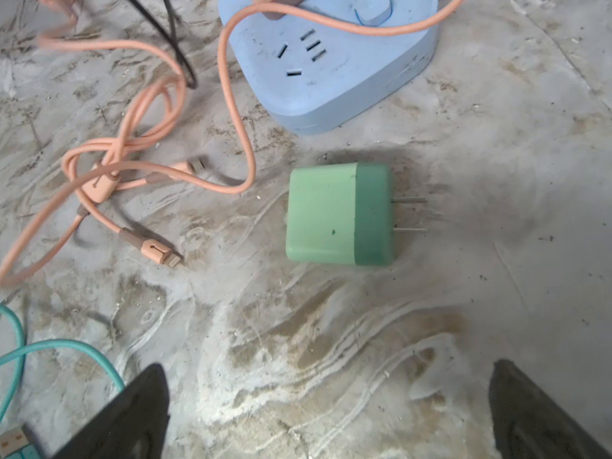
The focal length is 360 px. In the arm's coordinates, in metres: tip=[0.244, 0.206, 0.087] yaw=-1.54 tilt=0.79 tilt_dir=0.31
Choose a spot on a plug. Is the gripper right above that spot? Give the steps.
Plug: at (18, 456)
Going straight down, the gripper lands at: (375, 344)
Offset right in the picture ≈ -0.184 m
Offset up in the picture ≈ -0.055 m
Picture right, in the arm's axes = (cos(yaw), sin(yaw)) = (cos(-1.54), sin(-1.54)) = (0.031, -1.000)
Picture up, in the arm's axes = (-sin(yaw), cos(yaw)) = (1.000, 0.031)
Move = offset right × picture right + offset up × picture up = -0.184 × (0.031, -1.000) + (-0.055) × (1.000, 0.031) = (-0.061, 0.182) m
Goal = tip + move = (0.244, 0.206) + (-0.061, 0.182) = (0.183, 0.388) m
Length of the move = √((-0.061)² + 0.182²) = 0.192 m
Lined up (within 0.02 m)? 0.192 ≥ 0.02, so no
